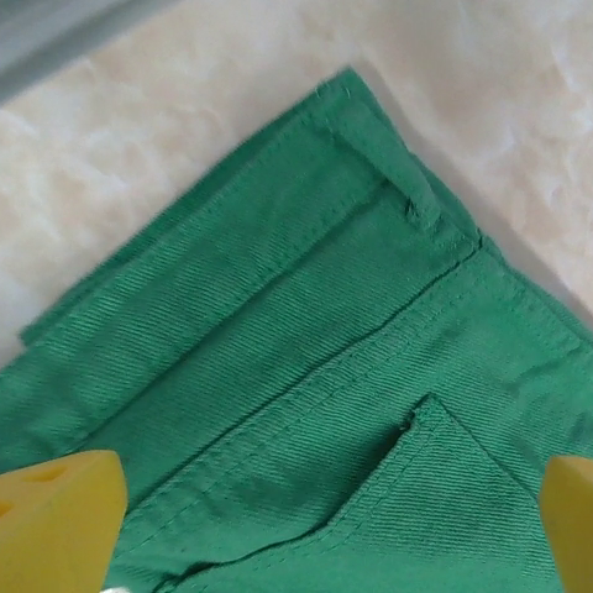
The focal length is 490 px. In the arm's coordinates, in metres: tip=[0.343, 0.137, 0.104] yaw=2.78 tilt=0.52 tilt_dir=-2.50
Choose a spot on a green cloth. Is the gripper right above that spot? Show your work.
Green cloth: at (332, 394)
Where the gripper would land: (265, 391)
Error right in the picture ~ 0.024 m
Error up in the picture ~ -0.003 m
Picture right, in the arm's axes = (cos(yaw), sin(yaw)) = (cos(2.78), sin(2.78)) = (-0.935, 0.354)
Picture up, in the arm's axes = (-sin(yaw), cos(yaw)) = (-0.354, -0.935)
Move = error right * picture right + error up * picture up = 0.024 * (-0.935, 0.354) + (-0.003) * (-0.354, -0.935) = (-0.021, 0.011) m
Goal = tip + move = (0.343, 0.137) + (-0.021, 0.011) = (0.322, 0.148) m
Distance to move = sqrt((-0.021)**2 + 0.011**2) = 0.024 m
Lined up (within 0.02 m)? 0.024 >= 0.02, so no
